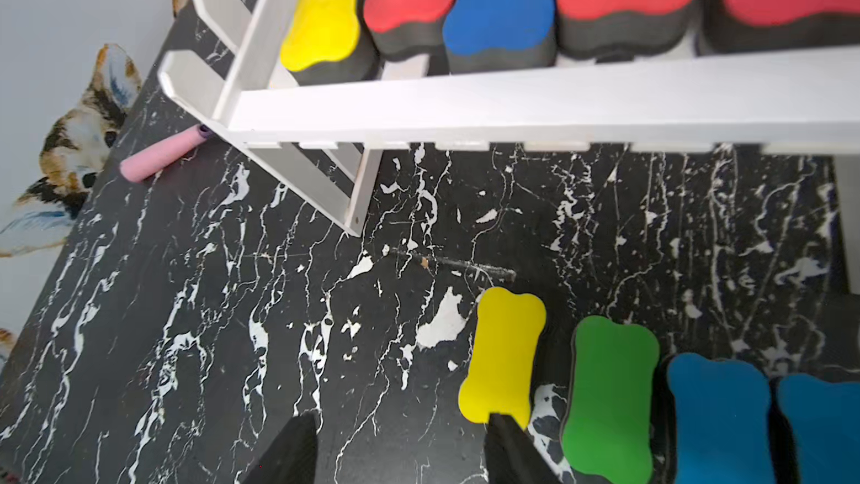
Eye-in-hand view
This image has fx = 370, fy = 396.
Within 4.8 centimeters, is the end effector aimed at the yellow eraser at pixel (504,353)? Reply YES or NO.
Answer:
NO
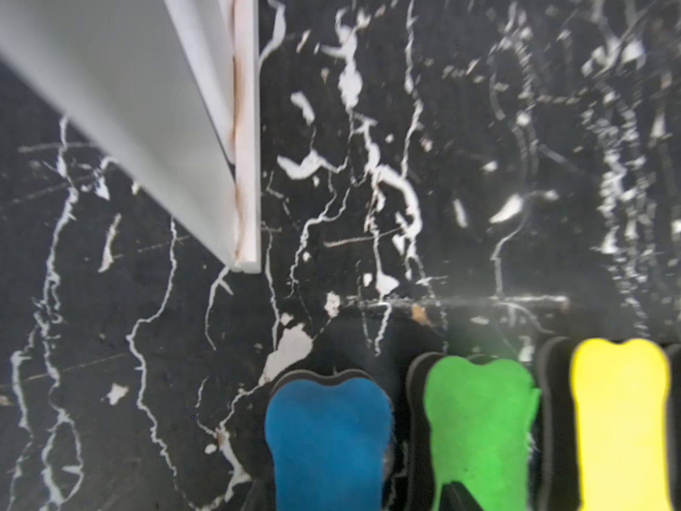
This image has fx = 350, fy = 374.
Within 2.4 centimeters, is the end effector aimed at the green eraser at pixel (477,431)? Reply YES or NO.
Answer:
NO
